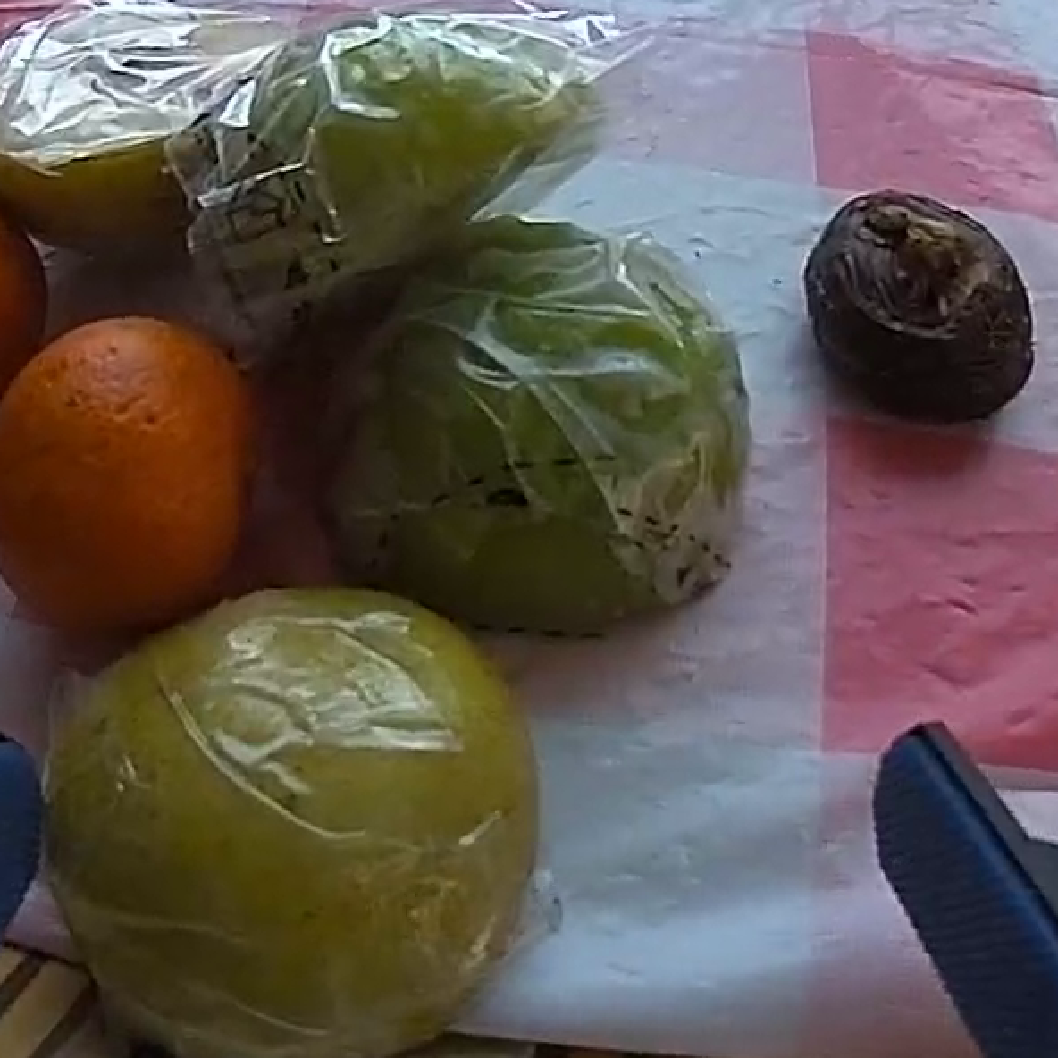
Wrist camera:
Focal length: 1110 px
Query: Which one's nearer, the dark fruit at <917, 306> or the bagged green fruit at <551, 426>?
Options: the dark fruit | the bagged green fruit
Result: the bagged green fruit
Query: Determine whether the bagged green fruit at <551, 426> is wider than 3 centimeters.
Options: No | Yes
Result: Yes
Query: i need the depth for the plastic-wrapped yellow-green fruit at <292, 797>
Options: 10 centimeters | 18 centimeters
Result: 10 centimeters
